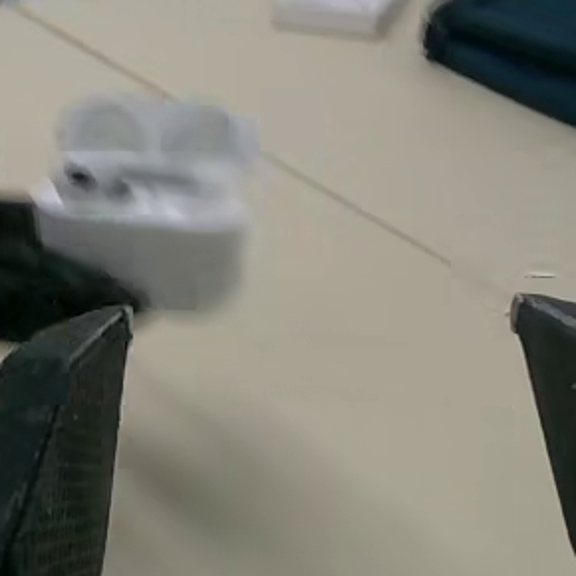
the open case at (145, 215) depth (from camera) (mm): 187
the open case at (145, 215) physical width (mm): 55
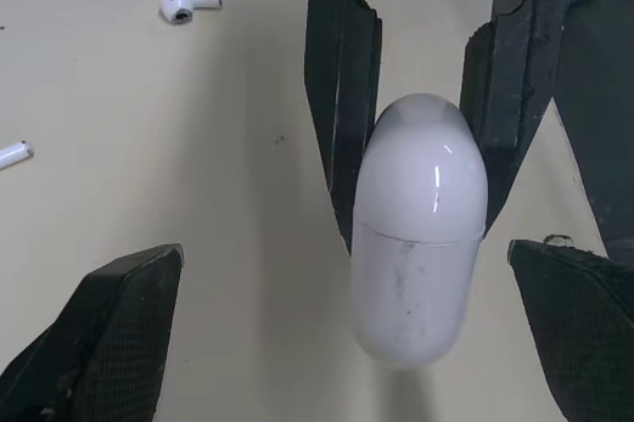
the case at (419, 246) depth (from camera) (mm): 77
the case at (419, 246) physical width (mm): 22
